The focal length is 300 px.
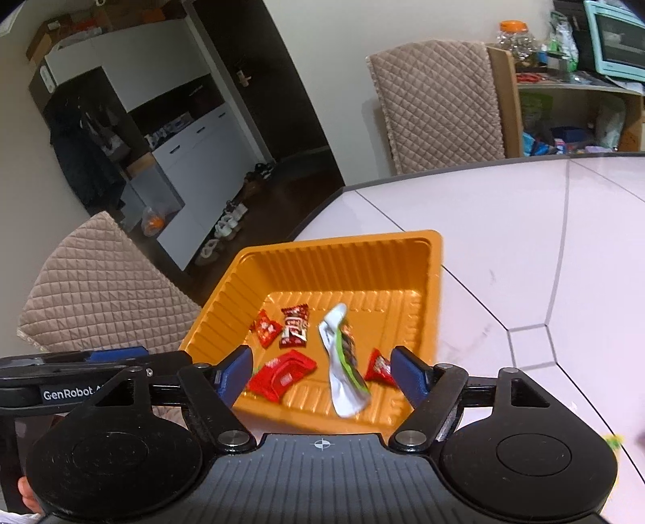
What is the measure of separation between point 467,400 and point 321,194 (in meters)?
2.23

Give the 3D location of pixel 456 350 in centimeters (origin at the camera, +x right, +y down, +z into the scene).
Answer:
(13.3, 7.1, 27.2)

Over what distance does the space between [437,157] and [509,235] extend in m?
0.80

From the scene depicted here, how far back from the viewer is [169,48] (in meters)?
1.80

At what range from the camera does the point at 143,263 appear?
79.5 centimetres

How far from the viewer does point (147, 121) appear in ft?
5.90

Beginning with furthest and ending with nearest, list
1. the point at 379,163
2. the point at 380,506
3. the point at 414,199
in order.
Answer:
the point at 379,163
the point at 414,199
the point at 380,506

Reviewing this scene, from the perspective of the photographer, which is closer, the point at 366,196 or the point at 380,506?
the point at 380,506

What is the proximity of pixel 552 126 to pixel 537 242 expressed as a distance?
1.13 meters

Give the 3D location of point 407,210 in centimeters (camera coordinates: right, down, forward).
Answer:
(13.6, -10.8, 45.6)

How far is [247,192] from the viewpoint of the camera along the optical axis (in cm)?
264.6

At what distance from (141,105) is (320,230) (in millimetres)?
2113

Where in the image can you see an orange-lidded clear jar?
(514, 38)

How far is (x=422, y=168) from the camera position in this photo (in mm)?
1055

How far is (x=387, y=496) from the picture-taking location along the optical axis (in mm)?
41

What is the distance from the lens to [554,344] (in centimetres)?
22.6

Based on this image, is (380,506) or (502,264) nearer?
(380,506)

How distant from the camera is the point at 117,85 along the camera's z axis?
1.40 metres
